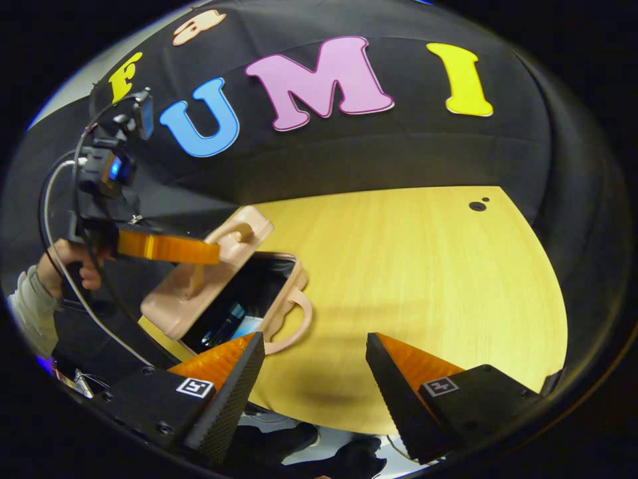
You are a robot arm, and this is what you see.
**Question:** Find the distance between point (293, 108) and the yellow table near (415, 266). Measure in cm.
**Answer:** 59.8

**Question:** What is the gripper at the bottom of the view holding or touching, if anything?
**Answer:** The gripper is open and isn't holding anything.

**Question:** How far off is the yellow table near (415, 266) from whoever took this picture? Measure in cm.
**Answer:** 43.8

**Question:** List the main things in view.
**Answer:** Wooden table, open beige case, two gripper devices, a hand, colourful letters, black cloth, cables

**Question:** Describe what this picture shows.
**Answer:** A fisheye view from an open gripper shows a light wooden table with an open pinkish-beige case on it, a hand holding another gripper device on the left, and colourful letters on a black cloth behind.

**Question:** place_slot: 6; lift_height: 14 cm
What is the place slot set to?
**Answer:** The place slot is set to 6.

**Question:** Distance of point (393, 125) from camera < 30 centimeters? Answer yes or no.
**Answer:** No.

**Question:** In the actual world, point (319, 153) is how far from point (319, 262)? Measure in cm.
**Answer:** 40.5

